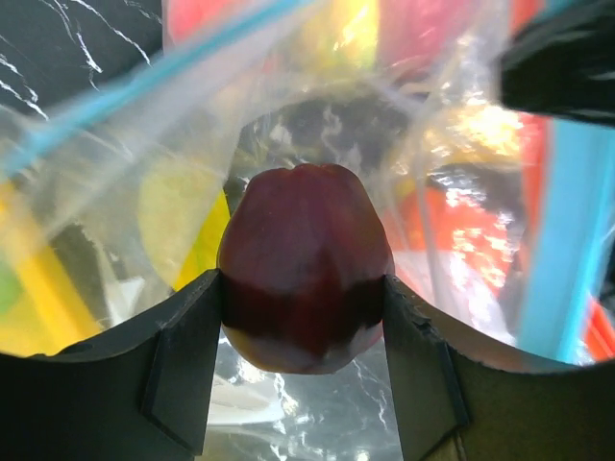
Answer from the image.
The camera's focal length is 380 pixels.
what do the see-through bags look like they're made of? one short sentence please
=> they look like they're made of clear plastic.
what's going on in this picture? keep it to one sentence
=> a black gripper is holding a shiny dark red, plum-like object above some clear plastic bags with colorful things in and around them.
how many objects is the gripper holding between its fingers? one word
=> one
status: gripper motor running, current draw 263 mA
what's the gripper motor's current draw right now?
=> 263 mA
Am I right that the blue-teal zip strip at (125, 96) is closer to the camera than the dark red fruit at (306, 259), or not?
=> no
